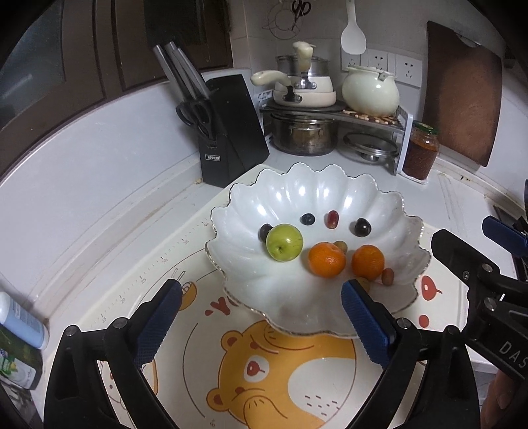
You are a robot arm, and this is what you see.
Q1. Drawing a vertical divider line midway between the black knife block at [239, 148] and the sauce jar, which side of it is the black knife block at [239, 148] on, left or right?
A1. left

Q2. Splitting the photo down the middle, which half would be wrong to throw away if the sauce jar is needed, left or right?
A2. right

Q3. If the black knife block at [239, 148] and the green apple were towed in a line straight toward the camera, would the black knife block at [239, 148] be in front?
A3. no

